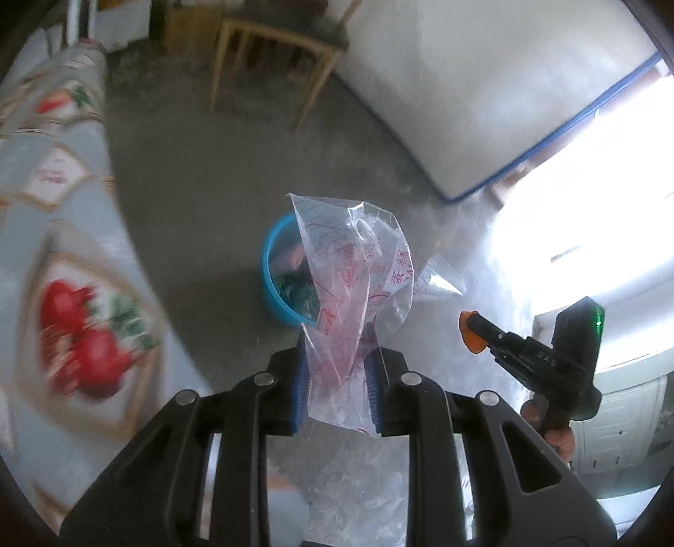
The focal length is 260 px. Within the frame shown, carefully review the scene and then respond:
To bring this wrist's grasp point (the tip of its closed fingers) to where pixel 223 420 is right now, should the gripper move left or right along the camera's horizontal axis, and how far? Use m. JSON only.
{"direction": "left", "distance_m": 0.035}

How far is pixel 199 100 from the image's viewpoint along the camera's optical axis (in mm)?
751

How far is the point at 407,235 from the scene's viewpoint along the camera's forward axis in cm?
96.0

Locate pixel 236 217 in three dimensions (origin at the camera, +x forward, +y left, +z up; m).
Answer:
(0.680, 0.287, 0.142)

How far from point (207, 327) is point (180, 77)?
1.083 meters

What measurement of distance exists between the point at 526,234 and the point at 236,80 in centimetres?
222.9

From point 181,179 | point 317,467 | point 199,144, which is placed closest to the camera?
point 317,467

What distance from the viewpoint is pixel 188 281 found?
0.566 meters

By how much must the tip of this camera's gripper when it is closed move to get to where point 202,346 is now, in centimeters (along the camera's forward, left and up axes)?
(40.2, 32.1, -15.2)

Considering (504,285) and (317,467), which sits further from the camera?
(504,285)

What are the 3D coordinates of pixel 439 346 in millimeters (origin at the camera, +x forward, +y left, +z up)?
(849, -360, -279)

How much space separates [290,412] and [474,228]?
1414 mm

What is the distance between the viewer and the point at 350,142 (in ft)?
3.352

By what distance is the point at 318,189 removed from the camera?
84.6cm

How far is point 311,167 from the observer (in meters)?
0.868

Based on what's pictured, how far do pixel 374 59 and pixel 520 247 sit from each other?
1.541m

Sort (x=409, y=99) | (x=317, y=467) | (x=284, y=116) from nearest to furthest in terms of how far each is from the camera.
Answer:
1. (x=317, y=467)
2. (x=284, y=116)
3. (x=409, y=99)

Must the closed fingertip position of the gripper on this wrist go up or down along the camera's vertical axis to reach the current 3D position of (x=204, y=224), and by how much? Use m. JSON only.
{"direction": "up", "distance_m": 0.155}

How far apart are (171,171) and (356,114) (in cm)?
91.4

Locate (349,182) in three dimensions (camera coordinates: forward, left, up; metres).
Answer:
(0.923, -0.040, 0.316)

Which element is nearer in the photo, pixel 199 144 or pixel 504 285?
pixel 199 144

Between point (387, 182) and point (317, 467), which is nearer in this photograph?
point (317, 467)

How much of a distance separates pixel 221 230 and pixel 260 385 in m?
0.661

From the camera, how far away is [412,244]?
95.7 centimetres

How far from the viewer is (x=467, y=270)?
1076 millimetres

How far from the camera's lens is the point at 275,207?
2.455 feet

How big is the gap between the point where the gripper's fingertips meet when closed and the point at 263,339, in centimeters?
53.0
